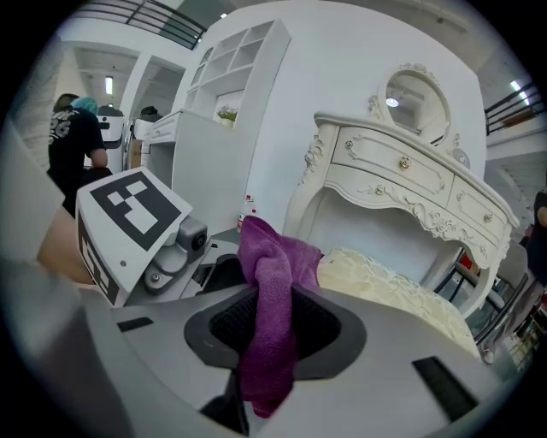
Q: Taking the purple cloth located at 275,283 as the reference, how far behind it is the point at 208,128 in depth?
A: 47.5 cm
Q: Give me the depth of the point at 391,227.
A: 62.3 cm
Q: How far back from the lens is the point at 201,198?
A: 73.0 cm
